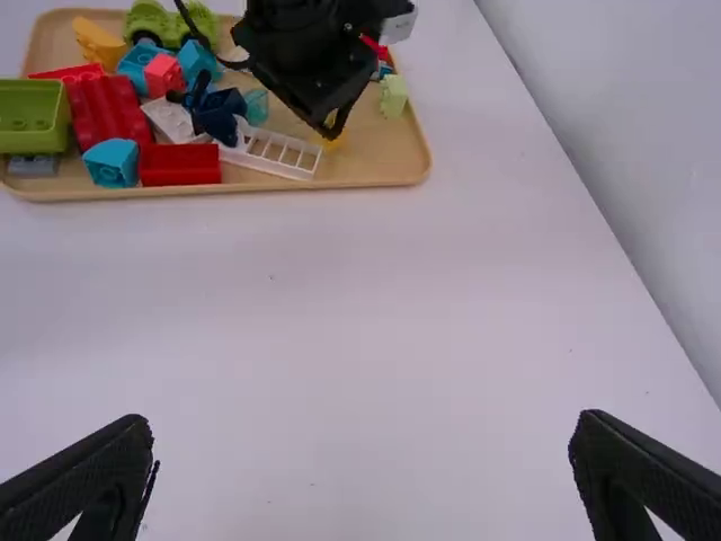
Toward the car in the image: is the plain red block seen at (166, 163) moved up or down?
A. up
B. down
A.
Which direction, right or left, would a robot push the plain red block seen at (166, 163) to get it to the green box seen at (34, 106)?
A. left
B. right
A.
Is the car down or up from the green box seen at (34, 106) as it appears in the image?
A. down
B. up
B.
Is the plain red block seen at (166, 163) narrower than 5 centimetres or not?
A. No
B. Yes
B.
